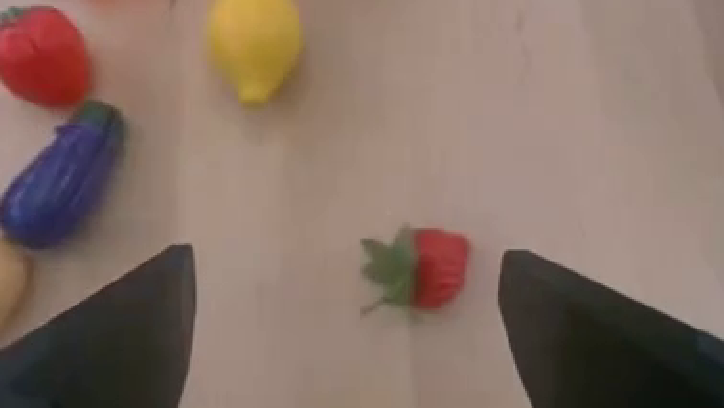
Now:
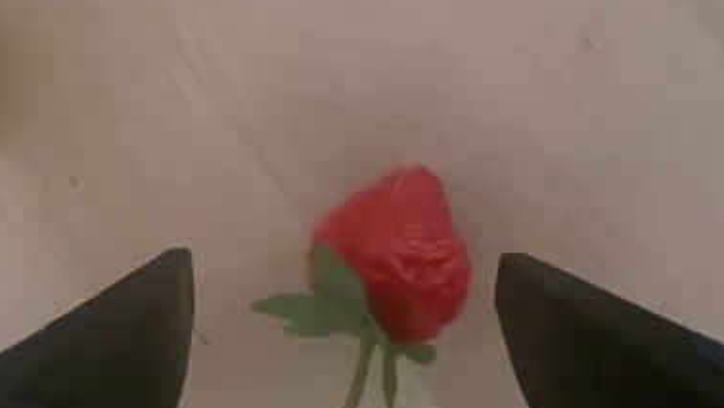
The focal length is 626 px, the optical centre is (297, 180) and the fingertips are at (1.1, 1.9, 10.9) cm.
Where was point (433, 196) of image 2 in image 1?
[462, 250]
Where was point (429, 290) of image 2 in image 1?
[443, 284]
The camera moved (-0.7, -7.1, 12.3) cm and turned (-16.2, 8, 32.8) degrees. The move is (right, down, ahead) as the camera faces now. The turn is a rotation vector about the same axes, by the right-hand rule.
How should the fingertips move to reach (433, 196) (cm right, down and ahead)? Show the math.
In image 1: (462, 250)
Lens distortion: small
Without the rotation = (462, 250) rotated by (16.2, -8, -32.8) degrees = (340, 5)
Shift in y = 5 - 196 = -191 px
Pixels from centre = 5 - 180 = -175 px
Depth = (focal length · move down - pixels from centre · move ahead) / shift = (626 · (-7.1) - (-175) · 12.3) / (-191) = (-4444.6 - (-2152.5)) / (-191) = -2292.1 / (-191) = 12.0 cm
Right of the camera = (x - centre x) · depth / focal length = (433 - 297) · 12.0 / 626 = 2.6 cm
Down from the camera = (y - centre y) · depth / focal length = (196 - 180) · 12.0 / 626 = 0.3 cm
Offset = (right, down, depth) - fingertips = (2.6, 0.3, 12.0) - (1.1, 1.9, 10.9) = (1.5, -1.6, 1.1) cm
If I closed now, would that point be between the fingertips? no
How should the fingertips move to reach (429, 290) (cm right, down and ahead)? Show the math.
In image 1: (443, 284)
Lens distortion: small
Without the rotation = (443, 284) rotated by (16.2, -8, -32.8) degrees = (341, 44)
Shift in y = 44 - 290 = -246 px
Pixels from centre = 44 - 180 = -136 px
Depth = (focal length · move down - pixels from centre · move ahead) / shift = (626 · (-7.1) - (-136) · 12.3) / (-246) = (-4444.6 - (-1672.8)) / (-246) = -2771.8 / (-246) = 11.3 cm
Right of the camera = (x - centre x) · depth / focal length = (429 - 297) · 11.3 / 626 = 2.4 cm
Down from the camera = (y - centre y) · depth / focal length = (290 - 180) · 11.3 / 626 = 2.0 cm
Offset = (right, down, depth) - fingertips = (2.4, 2.0, 11.3) - (1.1, 1.9, 10.9) = (1.3, 0.1, 0.4) cm
If I closed now, would that point be between the fingertips? yes
